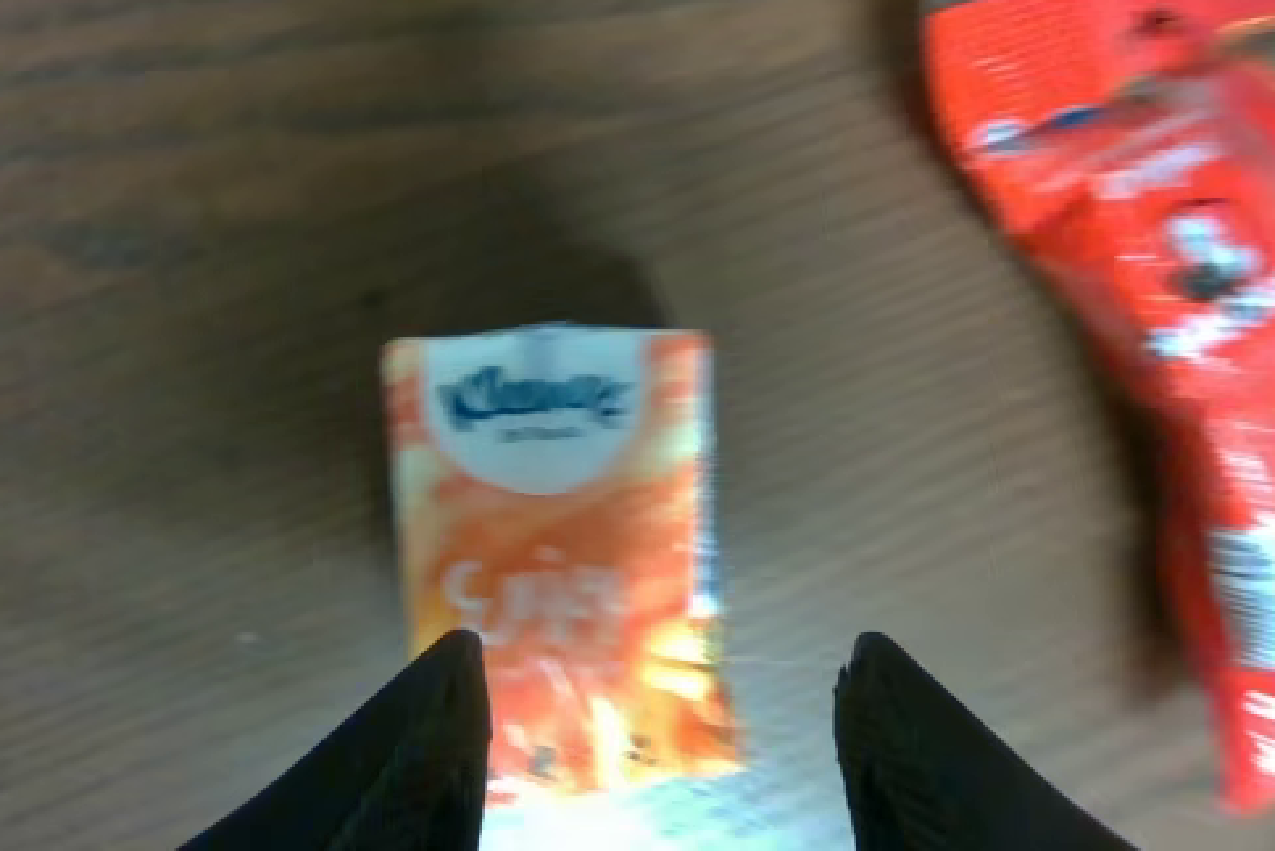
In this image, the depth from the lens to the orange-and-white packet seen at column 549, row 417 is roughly 13.0 cm.
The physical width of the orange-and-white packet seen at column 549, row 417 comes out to 4.7 cm.
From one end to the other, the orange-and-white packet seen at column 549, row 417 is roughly 7.0 cm.
